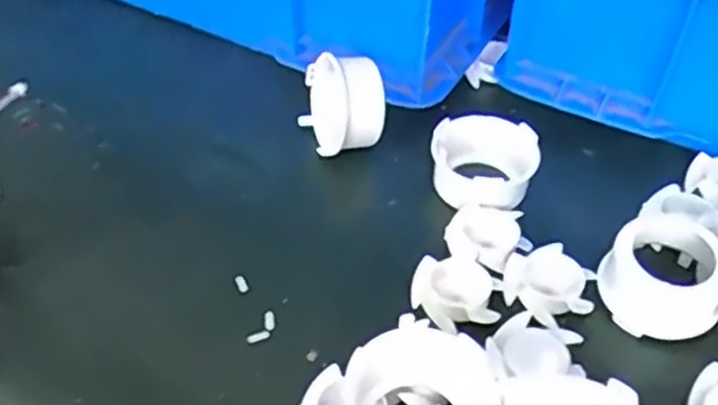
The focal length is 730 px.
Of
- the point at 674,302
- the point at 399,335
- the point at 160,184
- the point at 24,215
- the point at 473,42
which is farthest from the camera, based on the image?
the point at 473,42

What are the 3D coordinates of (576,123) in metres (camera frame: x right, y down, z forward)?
(0.128, -0.047, 0.429)

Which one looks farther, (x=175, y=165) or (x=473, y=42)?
(x=473, y=42)

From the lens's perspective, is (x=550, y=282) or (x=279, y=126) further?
(x=279, y=126)

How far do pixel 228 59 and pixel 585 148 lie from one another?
0.237m

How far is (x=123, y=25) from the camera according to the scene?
512 mm

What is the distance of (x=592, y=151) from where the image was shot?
1.375 ft

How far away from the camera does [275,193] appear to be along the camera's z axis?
0.388 m

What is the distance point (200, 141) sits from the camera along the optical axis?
0.416 metres

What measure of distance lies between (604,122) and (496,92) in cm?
7.4

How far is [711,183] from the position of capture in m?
0.387

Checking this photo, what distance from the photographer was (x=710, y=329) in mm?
320

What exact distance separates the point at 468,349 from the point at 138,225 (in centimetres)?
19.6

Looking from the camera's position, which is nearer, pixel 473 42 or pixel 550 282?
pixel 550 282

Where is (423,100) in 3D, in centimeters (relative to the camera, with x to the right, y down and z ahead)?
(3.7, -5.9, 42.1)

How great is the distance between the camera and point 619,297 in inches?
13.02

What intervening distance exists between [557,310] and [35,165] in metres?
0.276

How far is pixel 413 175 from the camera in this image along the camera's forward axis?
0.397 metres

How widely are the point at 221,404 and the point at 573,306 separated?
0.162 metres

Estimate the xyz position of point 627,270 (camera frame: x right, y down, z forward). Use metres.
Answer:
(0.120, 0.030, 0.326)

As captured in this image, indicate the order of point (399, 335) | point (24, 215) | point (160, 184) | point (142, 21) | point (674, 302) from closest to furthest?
point (399, 335) → point (674, 302) → point (24, 215) → point (160, 184) → point (142, 21)

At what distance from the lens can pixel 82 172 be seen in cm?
38.8

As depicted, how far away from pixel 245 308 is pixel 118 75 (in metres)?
0.207
